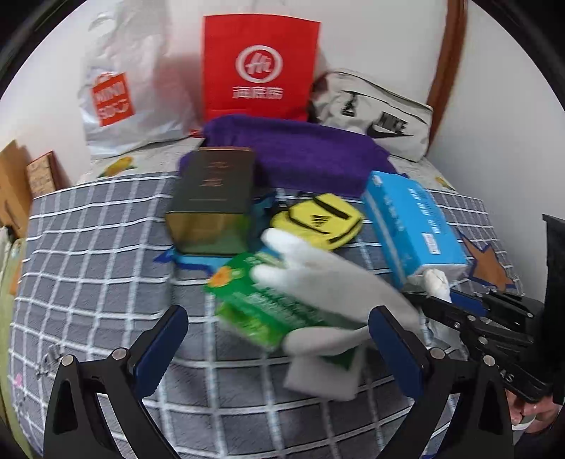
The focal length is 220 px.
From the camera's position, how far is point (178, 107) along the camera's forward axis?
327 millimetres

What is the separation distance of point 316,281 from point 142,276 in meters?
0.17

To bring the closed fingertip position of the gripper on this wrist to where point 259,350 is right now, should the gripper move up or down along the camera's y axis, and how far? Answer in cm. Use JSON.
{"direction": "down", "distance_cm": 5.0}

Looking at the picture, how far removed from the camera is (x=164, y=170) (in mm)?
306

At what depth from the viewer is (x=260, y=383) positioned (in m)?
0.14

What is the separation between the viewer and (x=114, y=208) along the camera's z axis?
0.23 meters

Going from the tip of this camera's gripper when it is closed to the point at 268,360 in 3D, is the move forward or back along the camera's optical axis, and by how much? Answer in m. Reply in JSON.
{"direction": "forward", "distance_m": 0.024}

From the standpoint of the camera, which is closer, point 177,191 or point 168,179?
point 177,191

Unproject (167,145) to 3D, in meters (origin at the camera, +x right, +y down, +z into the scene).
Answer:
(-0.224, -0.200, 0.361)

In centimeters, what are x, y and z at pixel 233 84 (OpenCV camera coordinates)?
(-9.1, -32.4, 34.2)

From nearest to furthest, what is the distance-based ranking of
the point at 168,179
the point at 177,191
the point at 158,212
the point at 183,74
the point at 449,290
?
the point at 449,290, the point at 177,191, the point at 158,212, the point at 168,179, the point at 183,74

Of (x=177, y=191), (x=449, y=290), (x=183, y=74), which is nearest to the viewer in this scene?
(x=449, y=290)

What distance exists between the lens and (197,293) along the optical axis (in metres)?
0.18

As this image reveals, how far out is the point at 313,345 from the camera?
112 mm

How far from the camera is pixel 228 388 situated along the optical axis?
0.14m

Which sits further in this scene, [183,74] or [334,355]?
[183,74]

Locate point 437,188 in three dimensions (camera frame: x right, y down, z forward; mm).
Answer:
(365, -130, 388)

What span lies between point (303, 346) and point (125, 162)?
1.389ft

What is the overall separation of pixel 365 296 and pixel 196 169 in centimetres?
19.5

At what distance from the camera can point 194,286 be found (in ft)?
0.62

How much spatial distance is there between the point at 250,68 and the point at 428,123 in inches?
18.89

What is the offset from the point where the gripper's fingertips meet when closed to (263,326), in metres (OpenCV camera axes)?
(-0.011, 0.023, 0.016)

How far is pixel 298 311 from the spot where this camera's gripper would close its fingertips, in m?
0.03

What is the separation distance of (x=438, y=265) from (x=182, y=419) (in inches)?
10.14

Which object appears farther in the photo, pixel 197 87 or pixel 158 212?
pixel 197 87

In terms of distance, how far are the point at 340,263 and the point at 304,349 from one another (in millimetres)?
64

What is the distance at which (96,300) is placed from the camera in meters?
0.16
